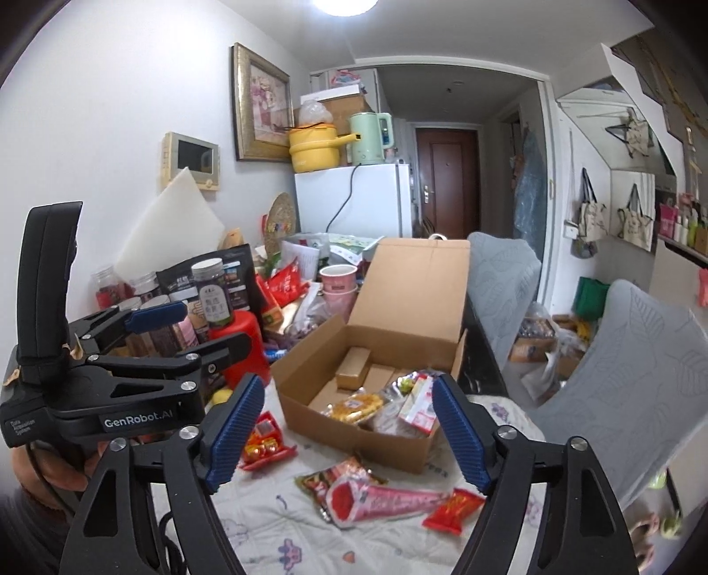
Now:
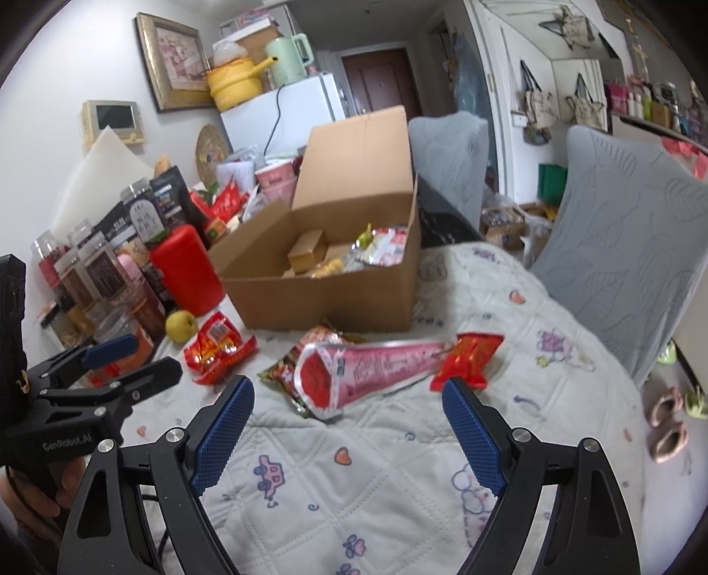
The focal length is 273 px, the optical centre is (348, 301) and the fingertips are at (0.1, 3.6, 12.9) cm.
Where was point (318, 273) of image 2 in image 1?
[360, 412]
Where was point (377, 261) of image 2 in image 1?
[411, 419]
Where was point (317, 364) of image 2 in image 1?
[347, 491]
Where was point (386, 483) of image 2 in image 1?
out of view
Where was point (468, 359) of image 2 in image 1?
[454, 513]
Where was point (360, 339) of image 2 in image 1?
[383, 479]
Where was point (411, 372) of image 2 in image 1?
[412, 509]
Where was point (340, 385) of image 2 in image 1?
[359, 508]
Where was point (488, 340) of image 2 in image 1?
[474, 501]
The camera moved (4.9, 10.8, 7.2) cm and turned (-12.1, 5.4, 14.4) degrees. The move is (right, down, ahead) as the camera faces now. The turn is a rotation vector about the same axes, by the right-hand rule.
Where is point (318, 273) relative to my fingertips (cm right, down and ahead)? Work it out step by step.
Match in image 1: (360, 412)
Lens distortion: too large to triangulate
Depth by eye ~ 33.6 cm
Right of the camera = (x - centre x) * depth / focal length = (318 - 348) * 33.6 / 273 = -3.7 cm
Down from the camera = (y - centre y) * depth / focal length = (273 - 301) * 33.6 / 273 = -3.4 cm
Offset = (right, down, depth) - fingertips = (-3.7, -3.4, 33.6) - (0.1, 3.6, 12.9) = (-3.8, -7.0, 20.7) cm
Between the fingers? no
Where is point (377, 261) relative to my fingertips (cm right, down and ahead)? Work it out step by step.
Match in image 1: (411, 419)
Lens distortion: too large to triangulate
Depth by eye ~ 29.9 cm
Right of the camera = (x - centre x) * depth / focal length = (377 - 348) * 29.9 / 273 = 3.2 cm
Down from the camera = (y - centre y) * depth / focal length = (261 - 301) * 29.9 / 273 = -4.4 cm
Offset = (right, down, depth) - fingertips = (3.2, -4.4, 29.9) - (0.1, 3.6, 12.9) = (3.1, -8.0, 17.0) cm
Between the fingers? no
